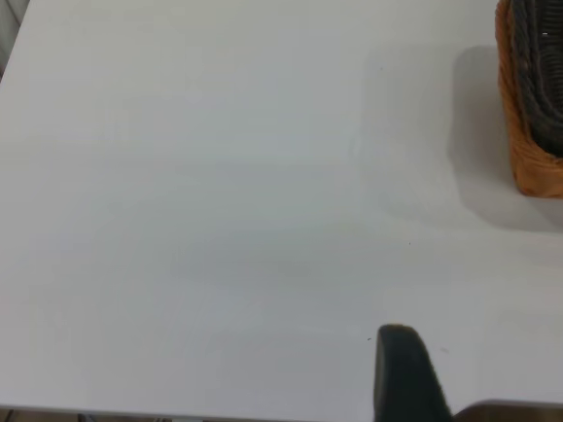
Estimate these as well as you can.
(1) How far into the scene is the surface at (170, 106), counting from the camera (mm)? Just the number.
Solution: 594
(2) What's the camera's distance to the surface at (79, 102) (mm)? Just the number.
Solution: 593
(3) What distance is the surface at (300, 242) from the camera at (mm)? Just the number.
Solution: 527
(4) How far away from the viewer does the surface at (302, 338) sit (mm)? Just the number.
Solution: 484
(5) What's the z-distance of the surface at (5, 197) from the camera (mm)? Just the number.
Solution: 542
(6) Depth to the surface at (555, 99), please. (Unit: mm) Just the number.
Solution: 585
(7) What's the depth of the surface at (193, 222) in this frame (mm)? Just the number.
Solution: 534
